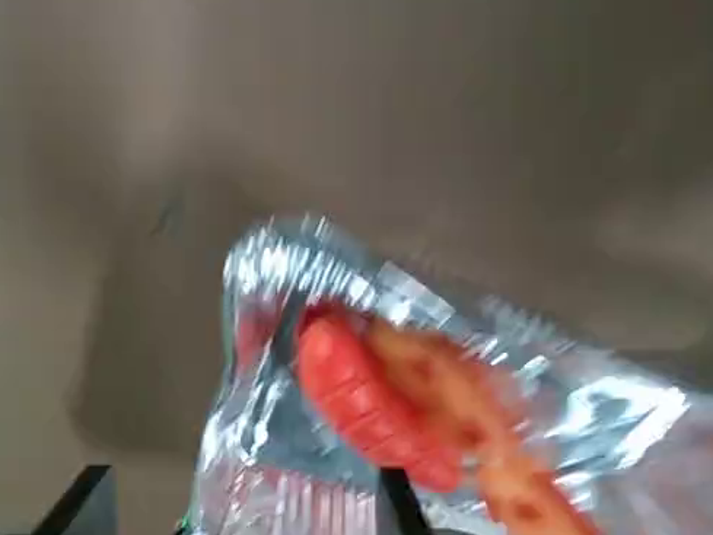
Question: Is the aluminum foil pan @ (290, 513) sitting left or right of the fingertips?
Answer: Right, no doubt.

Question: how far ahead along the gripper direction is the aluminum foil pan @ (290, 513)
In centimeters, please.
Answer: Around 4.2 cm forward.

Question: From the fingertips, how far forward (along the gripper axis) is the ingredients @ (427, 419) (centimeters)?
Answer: Estimated 6.0 cm.

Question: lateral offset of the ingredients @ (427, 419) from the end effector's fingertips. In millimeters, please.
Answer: 64 mm to the right.

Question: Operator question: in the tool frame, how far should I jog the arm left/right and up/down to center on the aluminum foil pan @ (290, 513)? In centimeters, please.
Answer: Move 1.2 cm to the right and 3.0 cm down.

